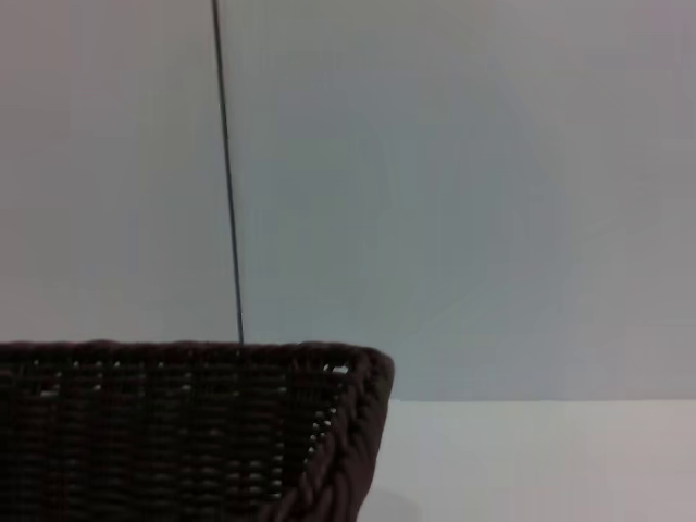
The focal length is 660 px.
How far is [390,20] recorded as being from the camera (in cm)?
44.7

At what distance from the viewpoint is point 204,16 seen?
0.46 meters

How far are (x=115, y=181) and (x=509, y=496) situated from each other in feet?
1.16

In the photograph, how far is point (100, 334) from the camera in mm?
542

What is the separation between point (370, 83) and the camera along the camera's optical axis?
1.510 ft

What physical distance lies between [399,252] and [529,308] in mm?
112

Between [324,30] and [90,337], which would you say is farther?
[90,337]

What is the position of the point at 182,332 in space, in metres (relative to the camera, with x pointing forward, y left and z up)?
(0.537, 0.141, -0.057)

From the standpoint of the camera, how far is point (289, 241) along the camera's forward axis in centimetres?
50.6

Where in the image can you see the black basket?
[197,436]

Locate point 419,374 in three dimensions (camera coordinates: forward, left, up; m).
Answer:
(0.542, -0.053, -0.092)

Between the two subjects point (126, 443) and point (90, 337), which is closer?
point (126, 443)

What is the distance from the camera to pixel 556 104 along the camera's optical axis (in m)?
0.46

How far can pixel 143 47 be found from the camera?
459 mm

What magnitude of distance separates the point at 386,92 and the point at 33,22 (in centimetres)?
24.6

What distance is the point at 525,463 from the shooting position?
46.5cm

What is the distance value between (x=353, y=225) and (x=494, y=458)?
0.20 m
